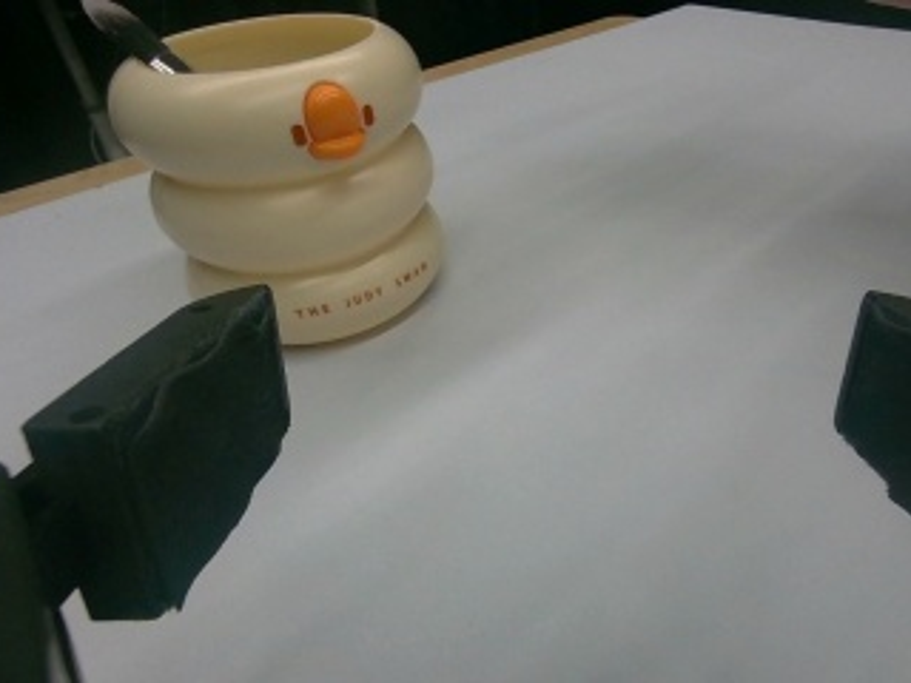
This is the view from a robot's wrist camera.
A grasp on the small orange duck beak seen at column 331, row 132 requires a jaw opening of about two centimetres.
